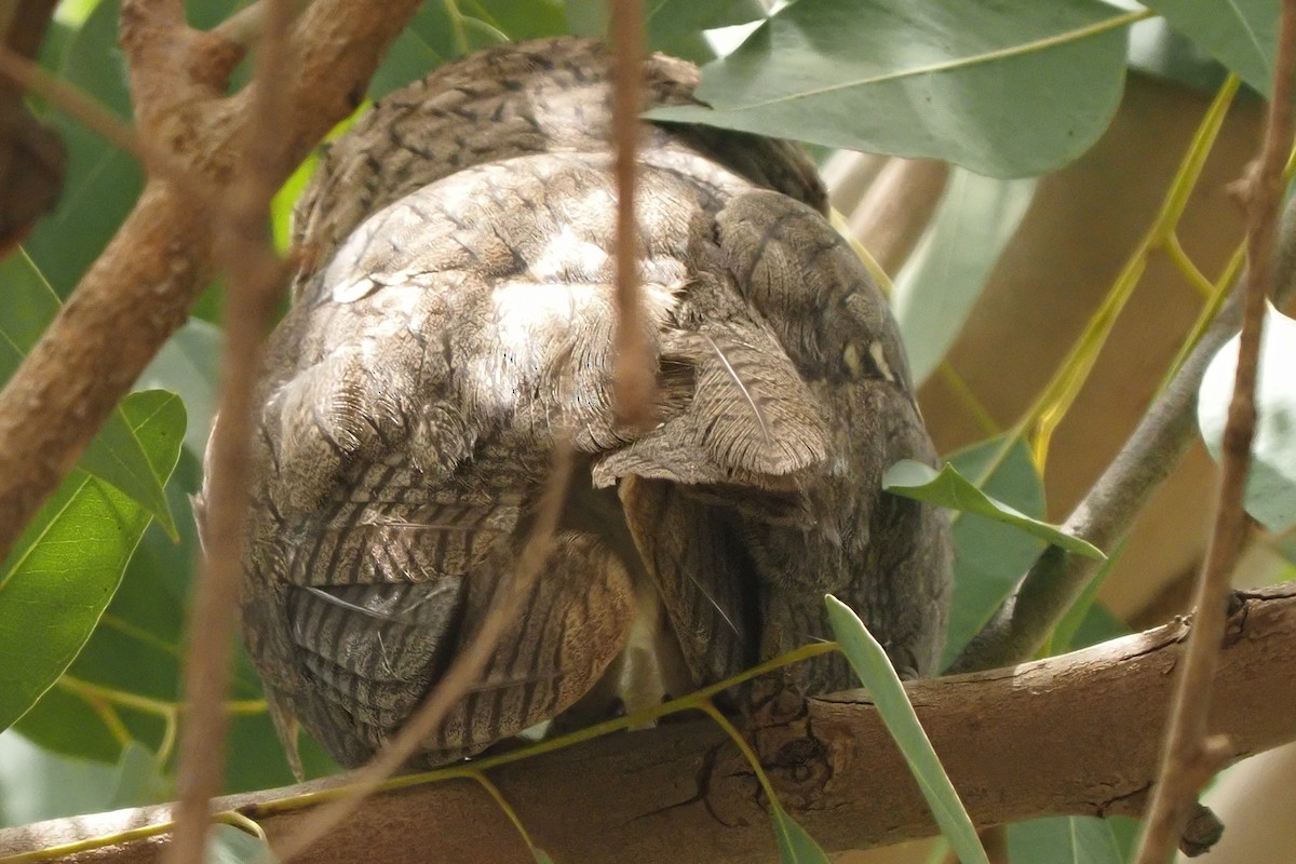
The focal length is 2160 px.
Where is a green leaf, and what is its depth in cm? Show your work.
Position in the image: (990, 538)
Endpoints: (944, 667), (1013, 442)
Apparent size = √((1013 − 944)² + (667 − 442)²) = 235 px
Actual size ≈ 4.2 cm
Distance from the camera = focal length × actual size ÷ apparent size = 2160 × 4.2 ÷ 235 = 38.6 cm
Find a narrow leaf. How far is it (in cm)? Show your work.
Position in the image: (973, 502)
Endpoints: (888, 469), (1103, 554)
Apparent size = √((1103 − 888)² + (554 − 469)²) = 231 px
Actual size ≈ 3.1 cm
Distance from the camera = focal length × actual size ÷ apparent size = 2160 × 3.1 ÷ 231 = 29.0 cm
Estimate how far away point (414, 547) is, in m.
0.264
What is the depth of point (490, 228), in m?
0.305
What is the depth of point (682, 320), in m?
0.275
